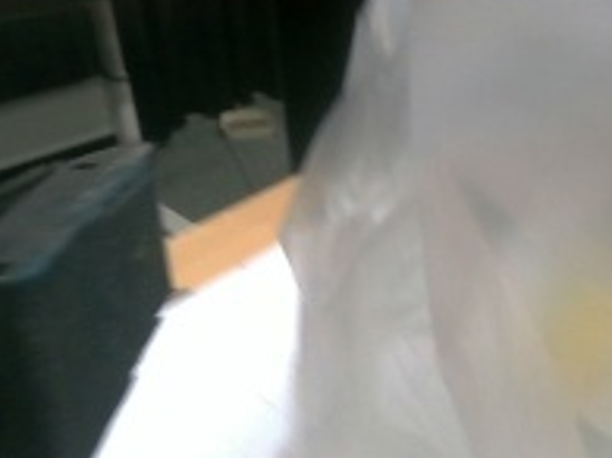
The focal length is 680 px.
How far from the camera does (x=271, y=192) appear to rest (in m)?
0.627

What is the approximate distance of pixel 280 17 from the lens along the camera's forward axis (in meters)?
1.777

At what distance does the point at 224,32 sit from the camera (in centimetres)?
200.4

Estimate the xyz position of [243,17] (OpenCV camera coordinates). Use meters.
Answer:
(-0.177, -0.619, 2.021)

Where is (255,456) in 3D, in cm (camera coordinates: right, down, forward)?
(-2.5, 11.9, 36.0)

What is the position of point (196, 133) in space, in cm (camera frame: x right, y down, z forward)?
(-34.9, -31.1, 226.8)

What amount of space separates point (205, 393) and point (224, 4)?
1737 millimetres

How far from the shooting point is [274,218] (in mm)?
588

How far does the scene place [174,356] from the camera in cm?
43.5

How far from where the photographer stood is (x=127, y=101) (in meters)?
1.827

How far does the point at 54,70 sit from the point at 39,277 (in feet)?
5.908

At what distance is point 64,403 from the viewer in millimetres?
82

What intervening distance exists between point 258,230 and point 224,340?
5.84 inches

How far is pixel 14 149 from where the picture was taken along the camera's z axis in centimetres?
173.7

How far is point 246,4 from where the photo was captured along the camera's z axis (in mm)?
2010

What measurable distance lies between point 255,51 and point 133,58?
40.1cm

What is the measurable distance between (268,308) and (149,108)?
1.557 m
